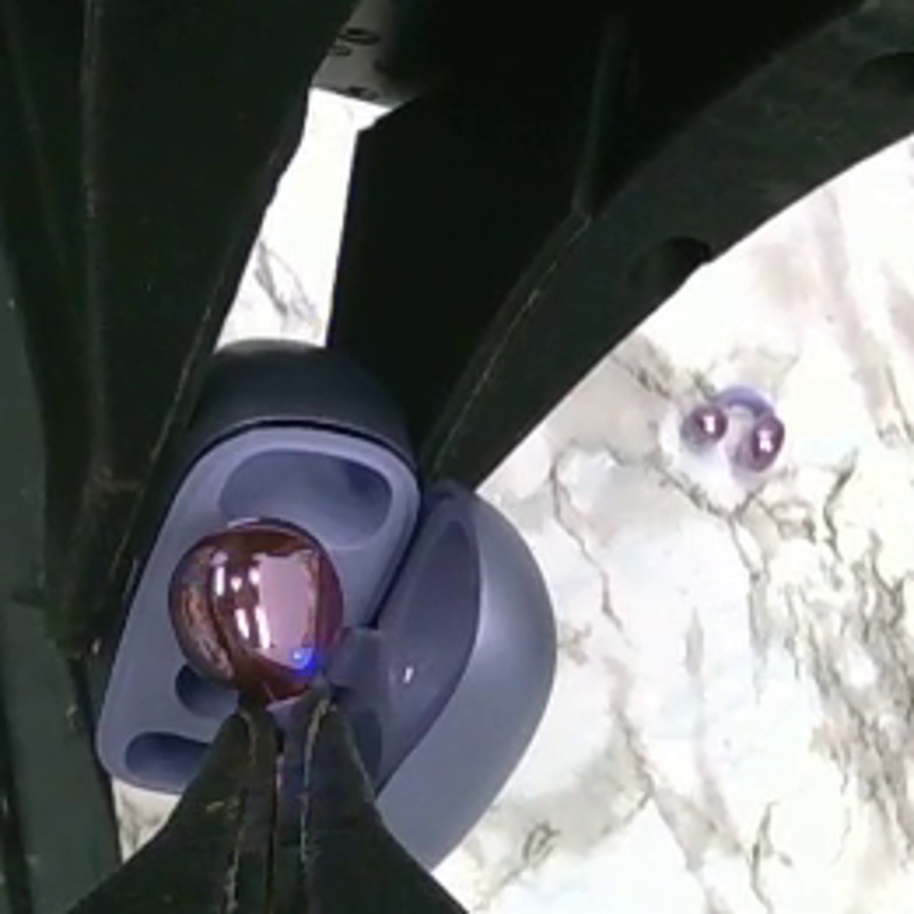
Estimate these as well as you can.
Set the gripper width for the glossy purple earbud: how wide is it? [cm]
1.8 cm
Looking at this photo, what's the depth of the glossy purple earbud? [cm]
13.9 cm
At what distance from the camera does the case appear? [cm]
14.2 cm
